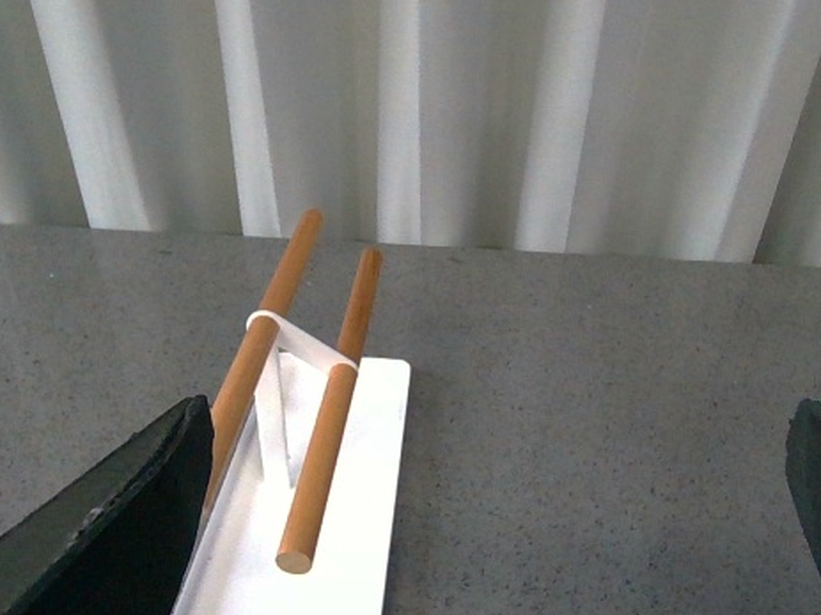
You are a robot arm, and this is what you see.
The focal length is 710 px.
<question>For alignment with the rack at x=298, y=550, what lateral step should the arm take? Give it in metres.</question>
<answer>left 0.060</answer>
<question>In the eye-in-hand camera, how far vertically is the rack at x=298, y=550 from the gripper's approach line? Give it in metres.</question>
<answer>down 0.162</answer>
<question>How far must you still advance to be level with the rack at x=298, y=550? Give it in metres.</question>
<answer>0.109</answer>
